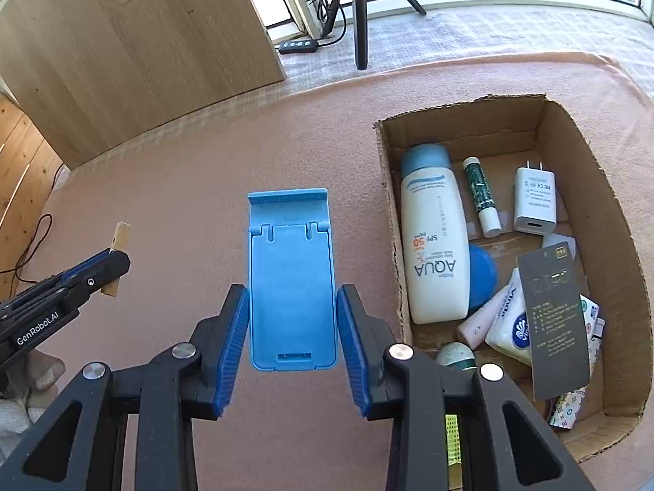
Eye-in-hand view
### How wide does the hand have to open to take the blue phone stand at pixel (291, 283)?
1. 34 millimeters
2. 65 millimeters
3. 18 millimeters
1

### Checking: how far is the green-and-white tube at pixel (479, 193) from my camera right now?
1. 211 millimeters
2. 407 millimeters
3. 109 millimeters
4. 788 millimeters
1

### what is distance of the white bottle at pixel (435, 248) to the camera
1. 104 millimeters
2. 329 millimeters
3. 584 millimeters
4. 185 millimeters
4

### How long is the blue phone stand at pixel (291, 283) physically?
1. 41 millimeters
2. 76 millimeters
2

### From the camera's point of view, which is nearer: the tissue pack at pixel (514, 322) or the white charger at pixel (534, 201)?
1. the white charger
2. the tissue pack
2

